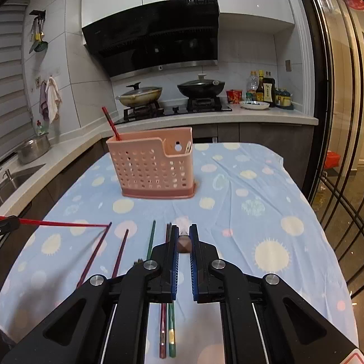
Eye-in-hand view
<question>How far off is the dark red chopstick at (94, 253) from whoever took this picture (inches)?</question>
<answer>10.9 inches</answer>
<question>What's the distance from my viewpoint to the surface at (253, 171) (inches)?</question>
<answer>17.9 inches</answer>
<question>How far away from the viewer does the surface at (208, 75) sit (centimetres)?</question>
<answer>121.6 centimetres</answer>
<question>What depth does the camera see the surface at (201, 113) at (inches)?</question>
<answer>36.5 inches</answer>
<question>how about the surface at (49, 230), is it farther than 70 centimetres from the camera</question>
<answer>no</answer>
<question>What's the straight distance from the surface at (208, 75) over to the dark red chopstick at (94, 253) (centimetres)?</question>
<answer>142.3 centimetres</answer>
